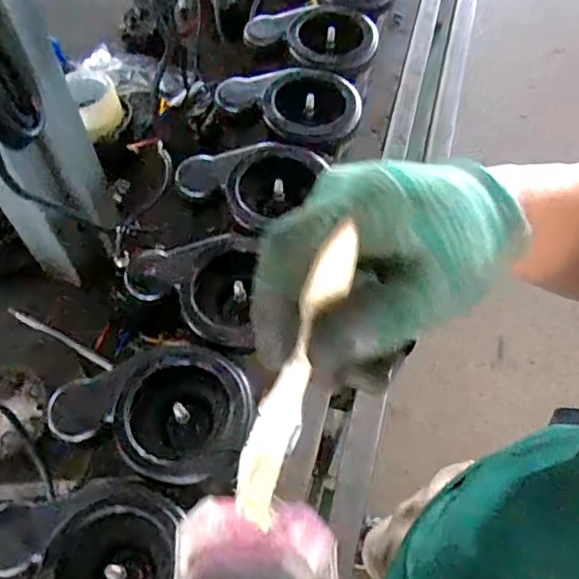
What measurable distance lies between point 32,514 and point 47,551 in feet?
0.108

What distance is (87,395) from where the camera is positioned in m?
0.467

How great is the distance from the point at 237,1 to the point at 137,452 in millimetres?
753

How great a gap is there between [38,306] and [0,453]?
0.570ft

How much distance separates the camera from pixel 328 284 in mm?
211

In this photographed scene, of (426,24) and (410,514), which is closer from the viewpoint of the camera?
(410,514)

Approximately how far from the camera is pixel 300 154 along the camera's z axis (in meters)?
0.588

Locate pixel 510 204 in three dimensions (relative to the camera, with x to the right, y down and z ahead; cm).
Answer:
(9.9, -3.8, 24.6)

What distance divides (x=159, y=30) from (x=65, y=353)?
1.667 feet

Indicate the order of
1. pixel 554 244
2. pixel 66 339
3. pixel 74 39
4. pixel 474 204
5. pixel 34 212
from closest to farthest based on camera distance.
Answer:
1. pixel 474 204
2. pixel 554 244
3. pixel 34 212
4. pixel 66 339
5. pixel 74 39

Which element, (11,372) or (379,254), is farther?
(11,372)

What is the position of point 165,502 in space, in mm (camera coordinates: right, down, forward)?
(-97, 166, 427)

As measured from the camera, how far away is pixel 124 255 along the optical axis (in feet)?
2.072

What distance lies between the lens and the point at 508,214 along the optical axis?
0.796 ft

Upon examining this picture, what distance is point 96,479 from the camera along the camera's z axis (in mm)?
431

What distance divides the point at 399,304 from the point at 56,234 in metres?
0.504

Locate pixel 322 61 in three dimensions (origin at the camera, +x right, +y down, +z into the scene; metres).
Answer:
(0.039, -0.275, 0.659)

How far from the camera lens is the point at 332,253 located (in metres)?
0.207

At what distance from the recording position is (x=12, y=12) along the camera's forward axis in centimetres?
43.1

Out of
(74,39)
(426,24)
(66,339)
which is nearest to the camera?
(66,339)

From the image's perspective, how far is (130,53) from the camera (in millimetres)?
855

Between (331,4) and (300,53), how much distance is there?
0.105m

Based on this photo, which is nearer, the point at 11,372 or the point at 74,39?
the point at 11,372
